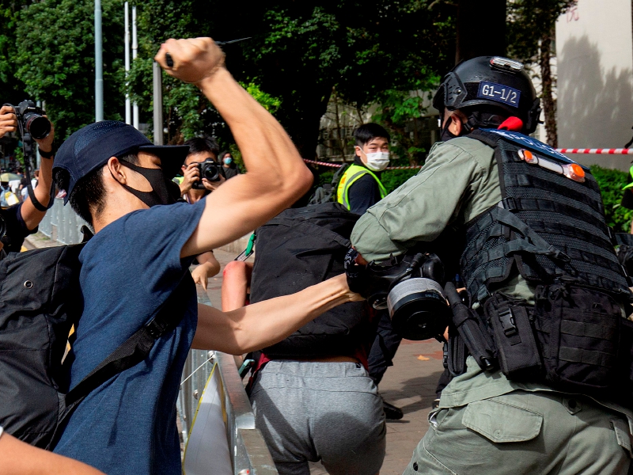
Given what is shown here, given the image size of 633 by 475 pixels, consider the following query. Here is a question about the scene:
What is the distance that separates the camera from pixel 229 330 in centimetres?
263

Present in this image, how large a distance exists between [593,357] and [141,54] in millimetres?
30862

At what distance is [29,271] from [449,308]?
3.81 ft

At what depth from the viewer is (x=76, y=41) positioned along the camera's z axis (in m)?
33.3

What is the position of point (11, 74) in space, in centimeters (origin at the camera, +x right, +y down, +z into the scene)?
(-1547, -825, 4106)

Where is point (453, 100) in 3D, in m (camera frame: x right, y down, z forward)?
(0.46, -0.46, 2.71)

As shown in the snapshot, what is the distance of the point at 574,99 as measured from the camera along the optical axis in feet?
55.3

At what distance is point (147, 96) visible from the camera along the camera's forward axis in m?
26.4

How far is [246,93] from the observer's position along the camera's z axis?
2.05 meters

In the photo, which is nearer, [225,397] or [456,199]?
[456,199]

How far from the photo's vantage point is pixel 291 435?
3048 millimetres

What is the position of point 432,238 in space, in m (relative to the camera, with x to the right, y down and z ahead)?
(0.35, 0.00, 2.40)

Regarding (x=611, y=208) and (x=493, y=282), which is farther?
(x=611, y=208)

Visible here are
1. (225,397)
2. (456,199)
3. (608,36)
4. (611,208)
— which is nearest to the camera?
(456,199)

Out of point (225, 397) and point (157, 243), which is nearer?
point (157, 243)

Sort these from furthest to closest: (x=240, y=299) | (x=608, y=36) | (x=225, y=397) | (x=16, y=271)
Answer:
(x=608, y=36) → (x=240, y=299) → (x=225, y=397) → (x=16, y=271)

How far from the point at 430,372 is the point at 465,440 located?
16.8 ft

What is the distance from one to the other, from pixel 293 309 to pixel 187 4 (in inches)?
673

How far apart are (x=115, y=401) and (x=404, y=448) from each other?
144 inches

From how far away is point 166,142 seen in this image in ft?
87.0

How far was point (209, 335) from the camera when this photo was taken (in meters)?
2.58

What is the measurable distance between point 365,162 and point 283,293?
139 inches

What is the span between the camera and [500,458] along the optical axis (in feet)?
7.47
